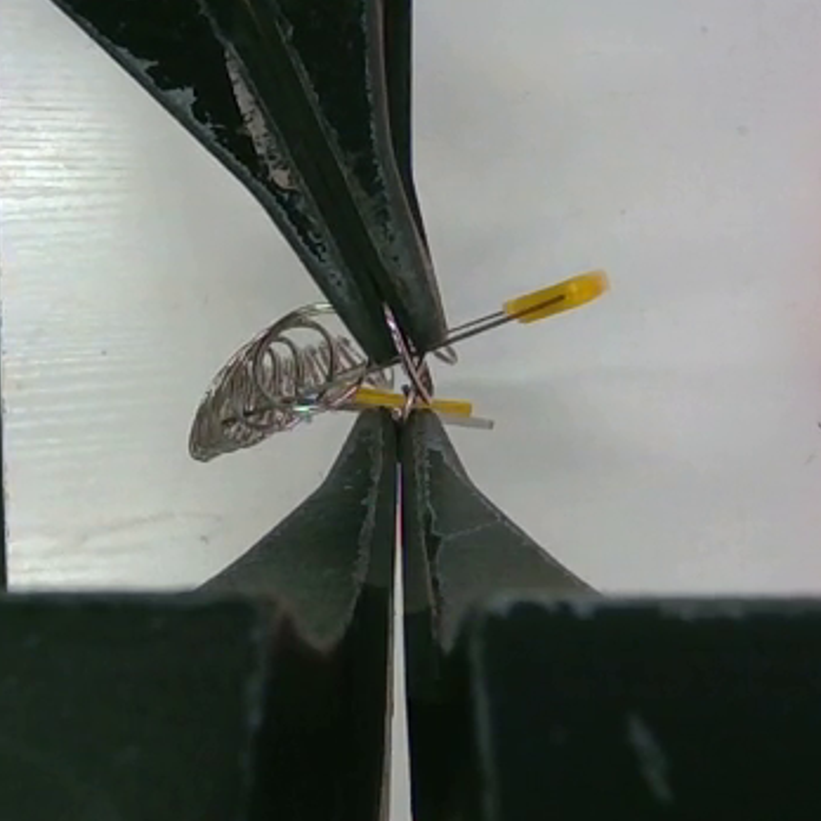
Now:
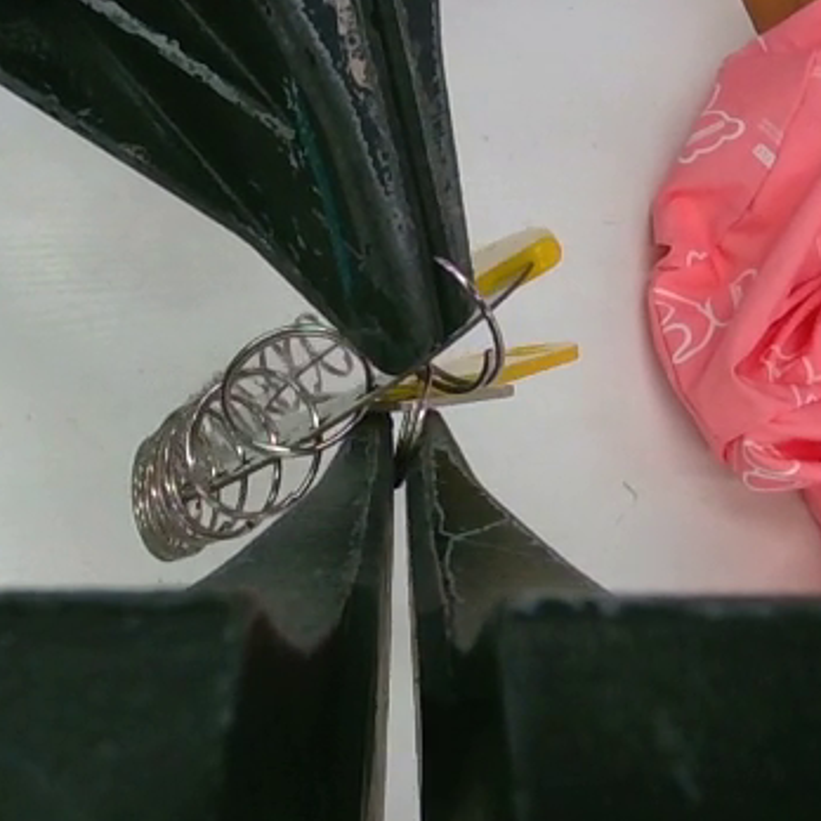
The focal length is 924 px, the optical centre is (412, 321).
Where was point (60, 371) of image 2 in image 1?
[237, 259]
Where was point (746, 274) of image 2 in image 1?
out of view
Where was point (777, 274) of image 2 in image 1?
out of view
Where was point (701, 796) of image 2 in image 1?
on the gripper
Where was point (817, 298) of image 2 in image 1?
out of view
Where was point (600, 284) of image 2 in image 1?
[818, 202]
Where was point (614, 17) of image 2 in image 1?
out of view
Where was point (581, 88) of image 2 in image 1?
out of view
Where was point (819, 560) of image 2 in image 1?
out of view
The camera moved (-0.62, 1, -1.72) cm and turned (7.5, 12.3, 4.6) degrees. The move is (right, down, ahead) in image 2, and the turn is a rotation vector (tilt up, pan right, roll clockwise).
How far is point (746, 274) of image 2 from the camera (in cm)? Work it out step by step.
Same point in image 1: out of view, so can't triangulate
Estimated depth ~ 40.6 cm
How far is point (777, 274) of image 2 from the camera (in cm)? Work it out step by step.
Same point in image 1: out of view, so can't triangulate
Estimated depth ~ 37.6 cm
